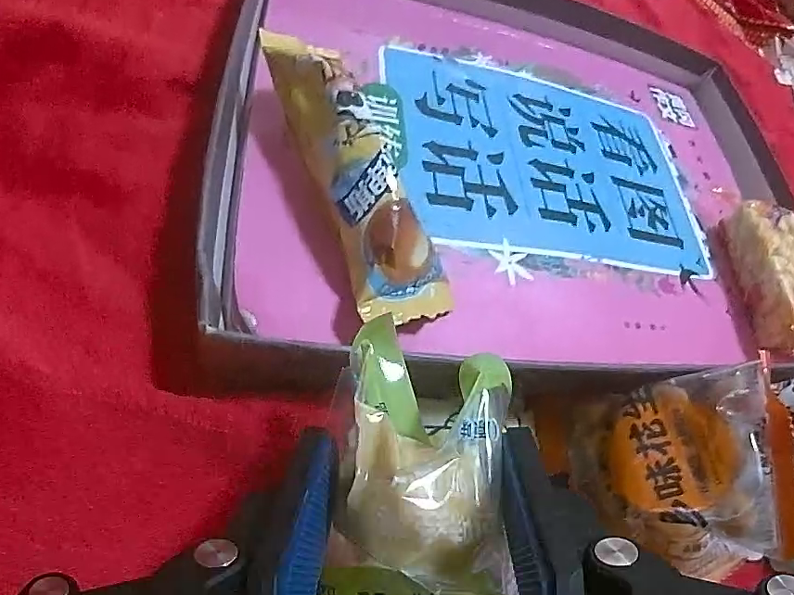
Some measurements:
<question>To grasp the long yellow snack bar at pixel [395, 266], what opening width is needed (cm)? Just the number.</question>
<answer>2.8</answer>
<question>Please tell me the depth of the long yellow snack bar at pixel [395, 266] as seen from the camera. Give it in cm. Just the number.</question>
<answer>17.5</answer>
